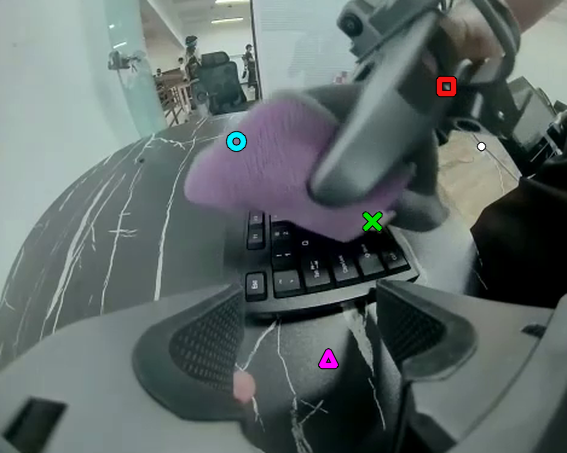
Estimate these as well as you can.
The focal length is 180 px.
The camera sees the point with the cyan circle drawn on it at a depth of 96 millimetres.
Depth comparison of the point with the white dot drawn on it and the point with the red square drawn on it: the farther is the point with the white dot drawn on it.
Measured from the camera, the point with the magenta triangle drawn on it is 101 millimetres away.
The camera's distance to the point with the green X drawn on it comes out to 110 millimetres.
